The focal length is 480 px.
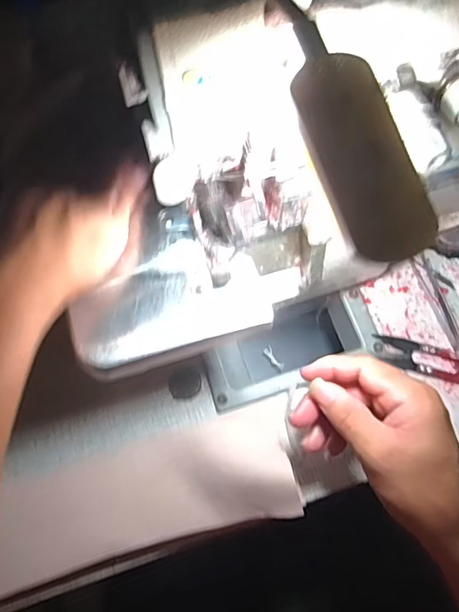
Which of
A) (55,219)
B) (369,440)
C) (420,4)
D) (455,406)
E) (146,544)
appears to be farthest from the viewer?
(455,406)

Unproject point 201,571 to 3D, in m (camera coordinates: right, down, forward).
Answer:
(-0.029, 0.261, 0.510)

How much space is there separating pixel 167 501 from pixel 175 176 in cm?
22.2

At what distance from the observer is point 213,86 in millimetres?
191

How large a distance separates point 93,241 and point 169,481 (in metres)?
0.177

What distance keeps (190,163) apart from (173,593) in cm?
44.8

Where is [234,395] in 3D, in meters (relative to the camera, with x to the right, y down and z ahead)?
(0.003, 0.065, 0.368)

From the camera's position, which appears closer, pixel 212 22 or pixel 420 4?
pixel 212 22

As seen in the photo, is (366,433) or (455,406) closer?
(366,433)

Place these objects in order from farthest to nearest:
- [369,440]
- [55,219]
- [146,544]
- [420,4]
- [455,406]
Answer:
[455,406] → [146,544] → [369,440] → [55,219] → [420,4]

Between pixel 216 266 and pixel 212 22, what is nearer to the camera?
pixel 212 22

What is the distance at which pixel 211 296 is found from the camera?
0.277 metres

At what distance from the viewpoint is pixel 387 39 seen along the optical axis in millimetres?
199

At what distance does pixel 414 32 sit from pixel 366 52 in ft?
0.073

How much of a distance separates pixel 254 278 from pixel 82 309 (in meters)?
0.100

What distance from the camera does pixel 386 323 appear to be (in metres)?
0.385

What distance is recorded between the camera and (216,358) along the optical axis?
0.375 m

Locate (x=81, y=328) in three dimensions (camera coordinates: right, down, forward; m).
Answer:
(-0.084, 0.012, 0.272)

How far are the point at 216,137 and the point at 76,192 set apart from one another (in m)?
0.085

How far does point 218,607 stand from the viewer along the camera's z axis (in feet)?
1.642

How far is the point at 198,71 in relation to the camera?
183mm

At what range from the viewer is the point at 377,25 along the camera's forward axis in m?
0.195

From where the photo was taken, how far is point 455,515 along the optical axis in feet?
0.867
